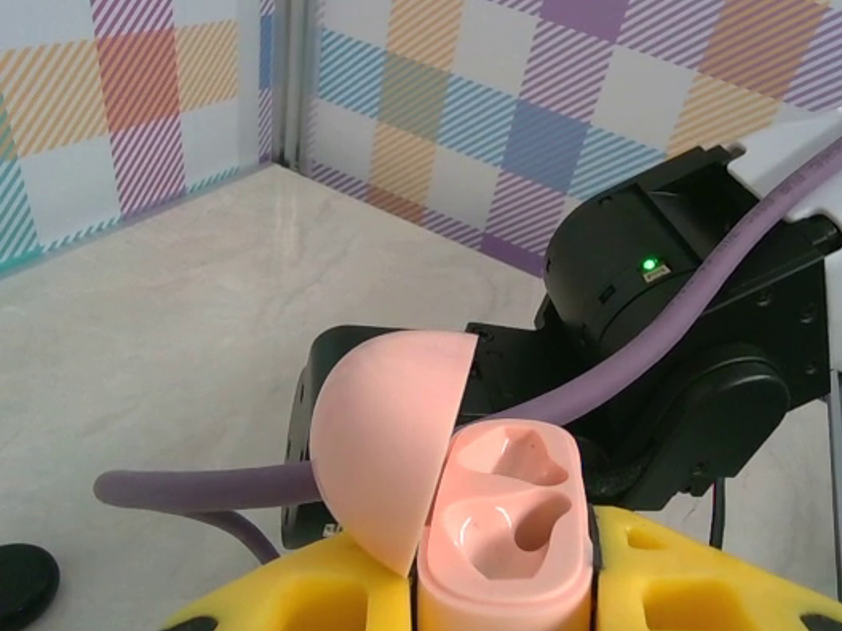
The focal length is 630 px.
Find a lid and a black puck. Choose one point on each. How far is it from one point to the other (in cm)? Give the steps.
Lid: at (389, 401), depth: about 7.1 cm
Black puck: at (29, 574), depth: about 32.7 cm
Gap across the image: about 26.9 cm
Depth gap = 32.7 - 7.1 = 25.6 cm
Straight-line distance = sqrt(gap across the image^2 + depth gap^2) = sqrt(26.9^2 + 25.6^2) = 37.1 cm
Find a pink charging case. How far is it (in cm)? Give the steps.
Location: (488, 502)
Edges: (331, 512), (587, 512)
Size in pixels = 587 - 331 = 256 px
True size: about 3.0 cm
Distance from the camera = focal length * true size / size in pixels = 630 * 3.0 / 256 = 7.4 cm
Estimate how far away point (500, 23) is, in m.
0.68
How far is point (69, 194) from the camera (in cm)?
58.5
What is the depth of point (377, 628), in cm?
6.0
